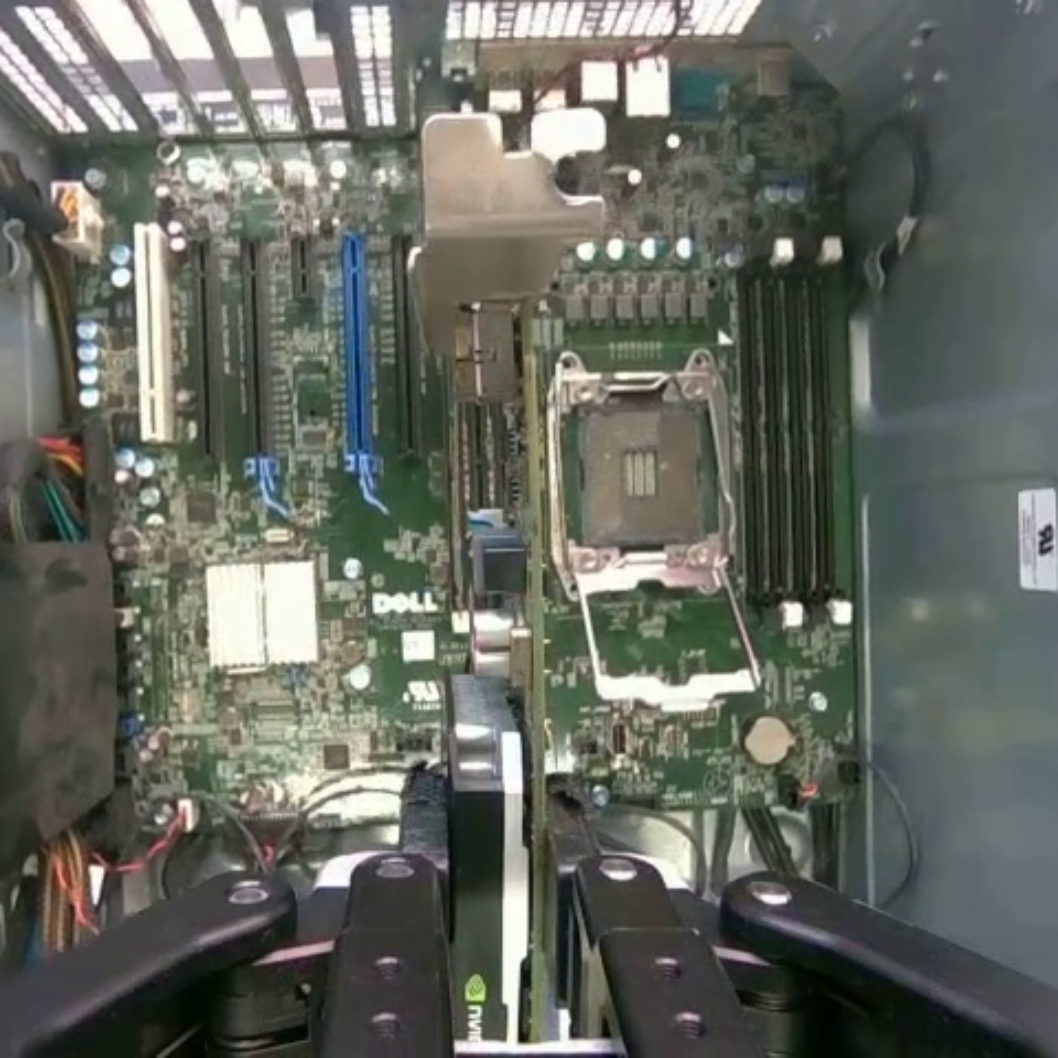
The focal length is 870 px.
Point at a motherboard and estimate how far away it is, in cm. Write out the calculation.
Location: (311, 494)
Edges: (116, 461), (845, 431)
Apparent size = sqrt((845 - 116)^2 + (461 - 431)^2) = 730 px
Real size: about 30.2 cm
Distance from the camera = focal length * real size / apparent size = 870 * 30.2 / 730 = 36.0 cm
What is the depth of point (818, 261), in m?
0.351
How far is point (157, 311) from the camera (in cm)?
34.5
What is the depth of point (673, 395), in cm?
36.1
